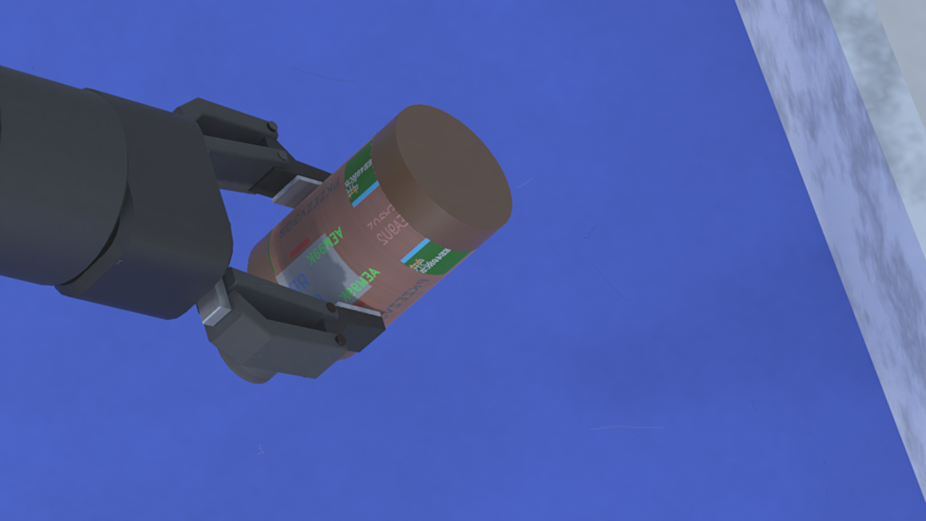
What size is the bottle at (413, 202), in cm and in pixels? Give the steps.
Real size ~ 9.1 cm
Edges: (312, 295), (481, 141)
Apparent size = sqrt((481 - 312)**2 + (295 - 141)**2) = 229 px
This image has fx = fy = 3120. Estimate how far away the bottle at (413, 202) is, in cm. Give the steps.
Distance = focal length * real size / apparent size = 3120 * 9.1 / 229 = 124.0 cm
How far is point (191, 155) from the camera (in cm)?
117.1
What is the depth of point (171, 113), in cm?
118.3
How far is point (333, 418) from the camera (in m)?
1.37
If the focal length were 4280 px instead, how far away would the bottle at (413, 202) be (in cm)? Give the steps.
Distance = focal length * real size / apparent size = 4280 * 9.1 / 229 = 170.1 cm
